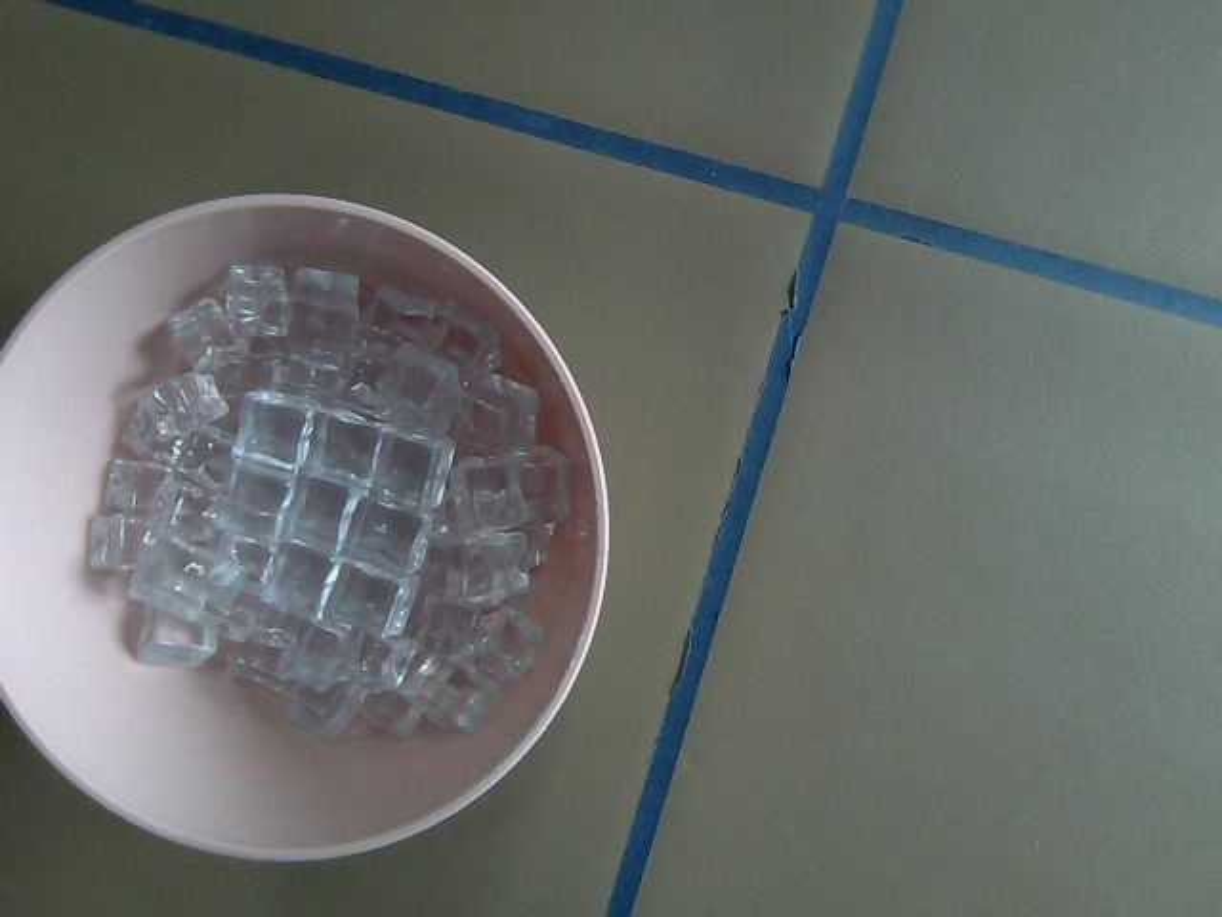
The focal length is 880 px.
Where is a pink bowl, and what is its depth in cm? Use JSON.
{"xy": [184, 753], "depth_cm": 30.4}
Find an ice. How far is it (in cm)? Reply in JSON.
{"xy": [172, 640], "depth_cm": 31.7}
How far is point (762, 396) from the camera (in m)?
0.35
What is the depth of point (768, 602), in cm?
35.4
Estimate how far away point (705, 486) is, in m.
0.35
